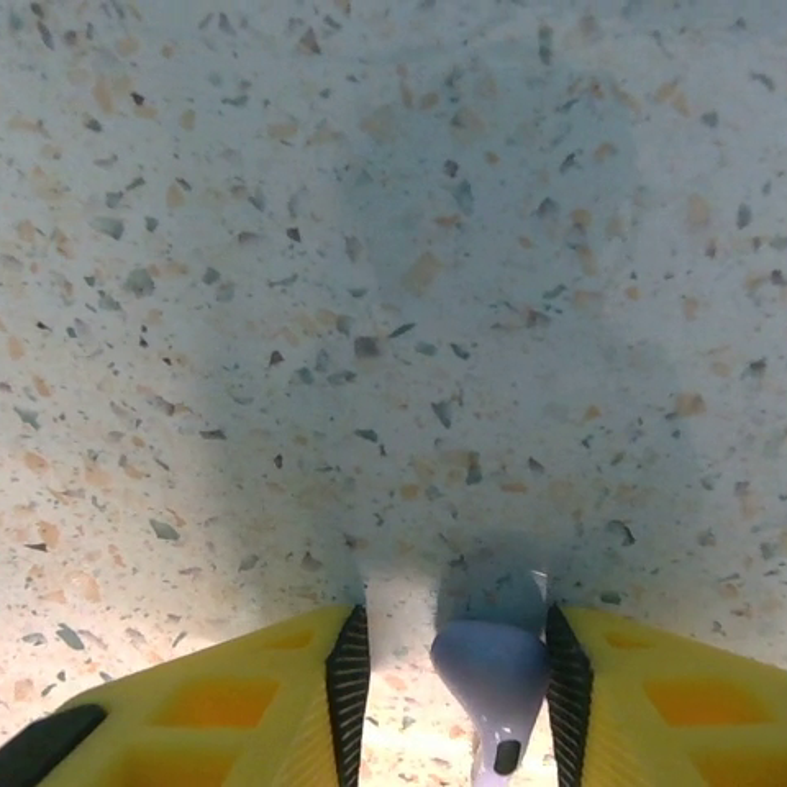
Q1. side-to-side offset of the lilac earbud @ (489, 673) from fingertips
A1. right: 4 millimeters

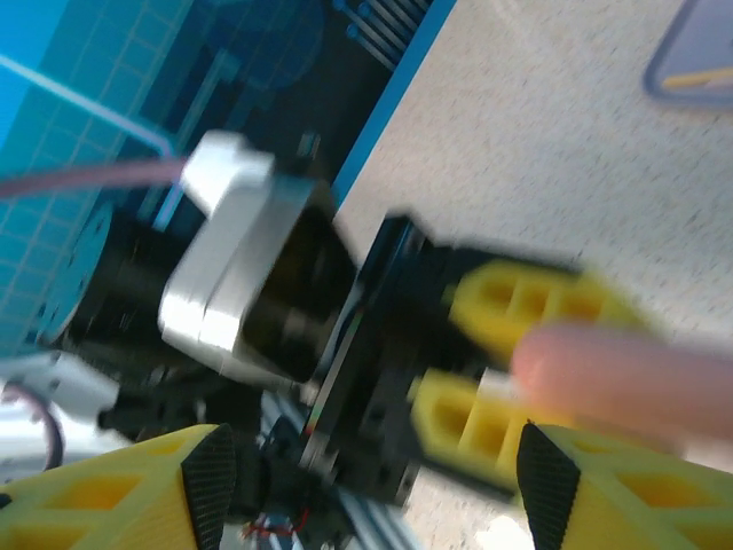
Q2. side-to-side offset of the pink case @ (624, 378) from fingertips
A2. right: 52 millimeters

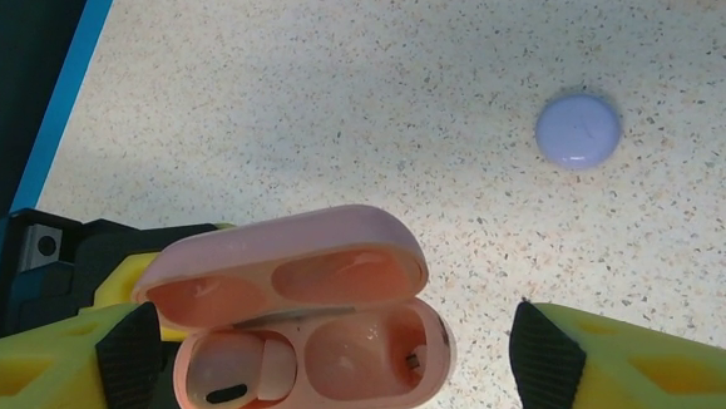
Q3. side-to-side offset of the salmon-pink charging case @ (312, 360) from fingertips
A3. left: 4 millimeters

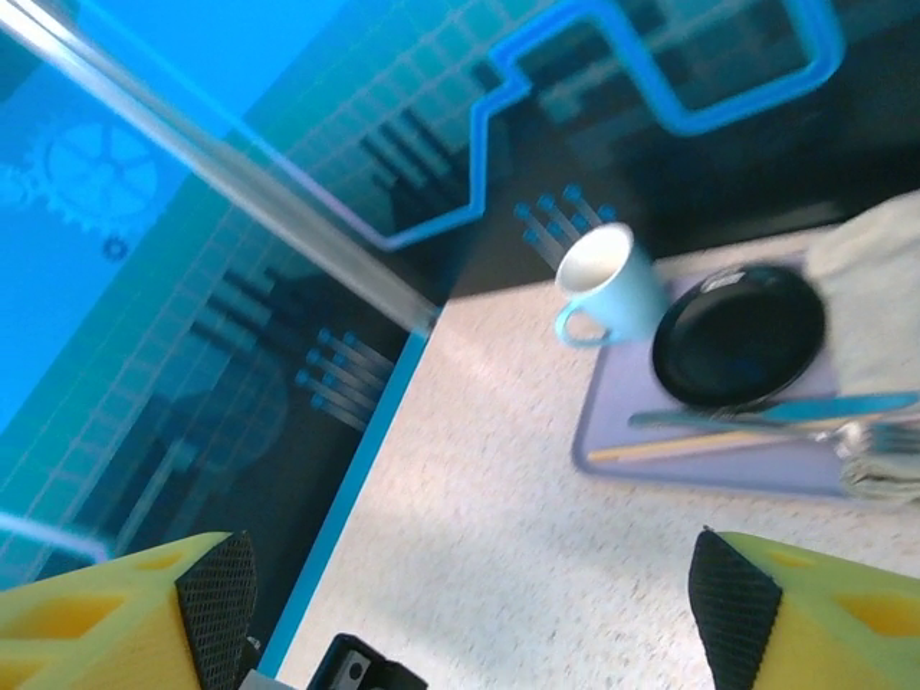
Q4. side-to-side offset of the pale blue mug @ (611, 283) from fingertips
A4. right: 132 millimeters

